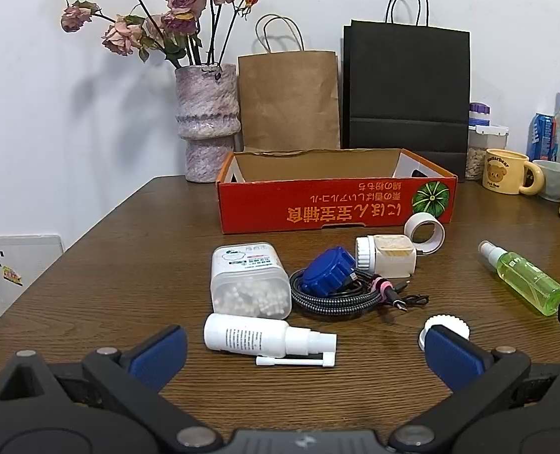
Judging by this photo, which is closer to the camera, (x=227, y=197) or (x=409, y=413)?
(x=409, y=413)

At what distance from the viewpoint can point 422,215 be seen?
417 millimetres

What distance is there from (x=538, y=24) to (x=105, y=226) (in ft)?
3.527

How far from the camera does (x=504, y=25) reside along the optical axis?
0.691 metres

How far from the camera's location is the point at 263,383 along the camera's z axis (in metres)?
0.243

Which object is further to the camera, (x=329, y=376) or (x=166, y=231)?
(x=166, y=231)

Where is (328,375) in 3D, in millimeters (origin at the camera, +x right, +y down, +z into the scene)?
(33, 105, 248)

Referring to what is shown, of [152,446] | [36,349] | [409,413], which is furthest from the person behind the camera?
[36,349]

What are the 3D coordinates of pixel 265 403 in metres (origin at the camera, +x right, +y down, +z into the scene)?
(-0.011, 0.115, 0.224)

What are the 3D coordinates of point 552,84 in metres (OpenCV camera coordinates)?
(0.705, -0.383, 0.733)

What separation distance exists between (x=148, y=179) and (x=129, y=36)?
392mm

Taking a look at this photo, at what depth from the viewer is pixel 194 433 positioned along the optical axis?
0.195 ft

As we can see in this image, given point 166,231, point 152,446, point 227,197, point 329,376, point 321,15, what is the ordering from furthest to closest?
1. point 321,15
2. point 166,231
3. point 227,197
4. point 329,376
5. point 152,446

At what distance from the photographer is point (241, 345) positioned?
0.259 metres

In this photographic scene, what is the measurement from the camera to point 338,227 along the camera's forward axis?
503 mm

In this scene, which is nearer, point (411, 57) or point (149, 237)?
point (149, 237)

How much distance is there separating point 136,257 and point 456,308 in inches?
14.51

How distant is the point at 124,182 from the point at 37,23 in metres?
0.524

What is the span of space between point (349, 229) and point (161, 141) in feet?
1.815

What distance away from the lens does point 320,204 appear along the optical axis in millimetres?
482

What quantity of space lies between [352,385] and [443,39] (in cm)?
68.5

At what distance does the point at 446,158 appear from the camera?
0.710m

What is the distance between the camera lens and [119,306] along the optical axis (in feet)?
1.108
